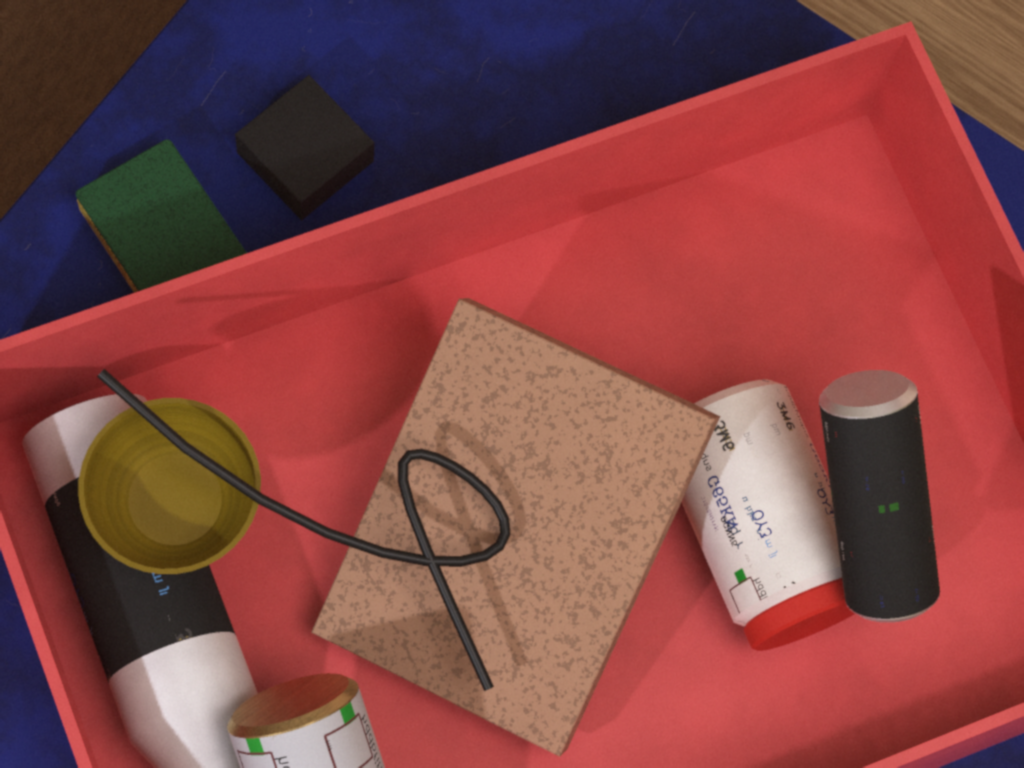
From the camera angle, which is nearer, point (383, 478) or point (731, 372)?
point (383, 478)

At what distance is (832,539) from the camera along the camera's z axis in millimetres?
1469

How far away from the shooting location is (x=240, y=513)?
143.5cm

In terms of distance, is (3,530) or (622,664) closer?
(3,530)

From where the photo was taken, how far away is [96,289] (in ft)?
5.159

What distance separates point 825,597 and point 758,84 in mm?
302

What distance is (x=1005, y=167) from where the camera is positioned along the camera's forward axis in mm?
1636

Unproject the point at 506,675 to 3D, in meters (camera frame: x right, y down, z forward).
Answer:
(-0.003, 0.165, 1.466)

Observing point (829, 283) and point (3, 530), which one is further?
point (829, 283)

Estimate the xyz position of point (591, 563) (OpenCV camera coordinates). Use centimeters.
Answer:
(4.5, 10.1, 145.2)

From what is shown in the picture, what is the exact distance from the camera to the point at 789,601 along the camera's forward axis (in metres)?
1.458

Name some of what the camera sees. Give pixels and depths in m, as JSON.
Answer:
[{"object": "can", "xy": [880, 495], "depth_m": 1.393}, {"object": "box", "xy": [305, 147], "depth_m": 1.576}]

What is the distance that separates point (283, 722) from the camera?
136.2cm

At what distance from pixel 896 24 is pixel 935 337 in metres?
0.817

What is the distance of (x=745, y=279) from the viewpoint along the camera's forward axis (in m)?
1.598

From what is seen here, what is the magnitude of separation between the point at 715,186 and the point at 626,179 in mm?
72

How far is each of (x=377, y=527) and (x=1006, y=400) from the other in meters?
0.399

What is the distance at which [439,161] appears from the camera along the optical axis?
5.290 feet
